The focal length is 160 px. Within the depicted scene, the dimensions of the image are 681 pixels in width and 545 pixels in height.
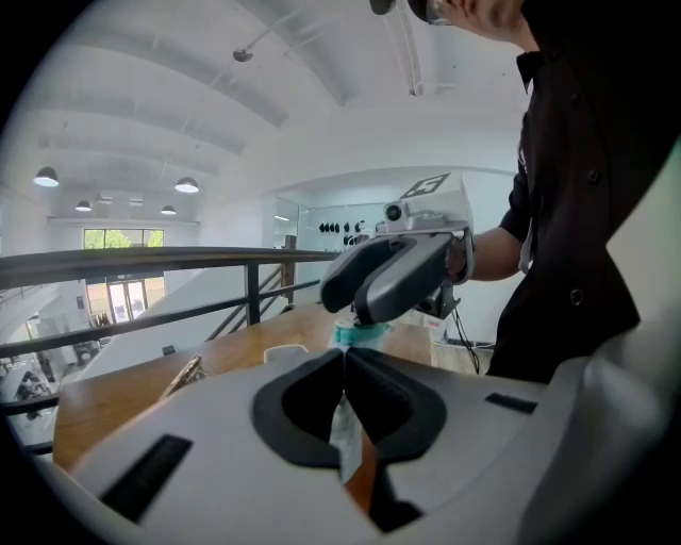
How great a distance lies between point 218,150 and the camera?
2.907 m

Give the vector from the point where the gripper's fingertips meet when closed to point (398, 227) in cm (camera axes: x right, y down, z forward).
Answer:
(4.9, -9.6, 4.3)

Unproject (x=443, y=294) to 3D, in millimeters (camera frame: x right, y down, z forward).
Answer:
(108, 26, 153)

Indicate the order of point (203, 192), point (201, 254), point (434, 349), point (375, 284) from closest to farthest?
point (375, 284), point (201, 254), point (434, 349), point (203, 192)

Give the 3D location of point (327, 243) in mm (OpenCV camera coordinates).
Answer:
(-426, -774, 4593)

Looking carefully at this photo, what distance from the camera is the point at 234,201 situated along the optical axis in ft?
11.249

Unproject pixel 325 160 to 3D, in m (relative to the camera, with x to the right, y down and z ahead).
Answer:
(-0.265, -1.735, 2.233)

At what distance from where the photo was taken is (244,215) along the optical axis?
340.9 cm

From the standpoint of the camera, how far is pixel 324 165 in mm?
2253

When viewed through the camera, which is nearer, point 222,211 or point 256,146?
point 256,146

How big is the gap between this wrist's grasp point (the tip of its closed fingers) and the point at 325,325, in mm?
538

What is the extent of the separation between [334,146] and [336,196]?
6.782 feet

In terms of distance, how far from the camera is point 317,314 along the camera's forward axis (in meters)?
0.719

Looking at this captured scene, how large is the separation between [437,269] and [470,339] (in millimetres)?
2286

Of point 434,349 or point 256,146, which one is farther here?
point 256,146

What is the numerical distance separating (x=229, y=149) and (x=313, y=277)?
4.174 m

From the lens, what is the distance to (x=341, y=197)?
418.4cm

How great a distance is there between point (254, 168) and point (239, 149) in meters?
1.147

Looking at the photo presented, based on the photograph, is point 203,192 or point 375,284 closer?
point 375,284

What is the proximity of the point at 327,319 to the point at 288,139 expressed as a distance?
3.472 m

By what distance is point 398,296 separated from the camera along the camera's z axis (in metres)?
0.082

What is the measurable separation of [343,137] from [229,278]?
8.691 feet

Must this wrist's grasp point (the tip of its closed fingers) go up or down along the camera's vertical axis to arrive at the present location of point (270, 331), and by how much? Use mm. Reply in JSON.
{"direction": "down", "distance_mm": 166}

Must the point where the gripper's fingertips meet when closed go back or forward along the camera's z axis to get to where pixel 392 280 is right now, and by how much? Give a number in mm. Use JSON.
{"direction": "back", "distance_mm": 27}

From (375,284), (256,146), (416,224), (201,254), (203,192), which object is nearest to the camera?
(375,284)

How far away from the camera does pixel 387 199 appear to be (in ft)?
12.188

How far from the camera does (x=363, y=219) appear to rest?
13.522ft
